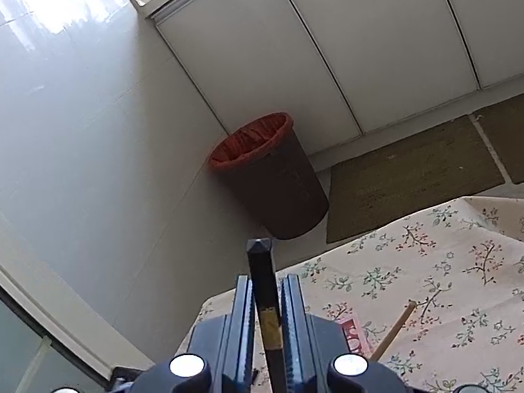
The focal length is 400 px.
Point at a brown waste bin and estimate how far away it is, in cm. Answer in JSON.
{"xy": [265, 165], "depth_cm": 101.1}
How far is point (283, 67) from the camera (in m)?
1.131
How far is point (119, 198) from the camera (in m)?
0.806
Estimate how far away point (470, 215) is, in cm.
47.5
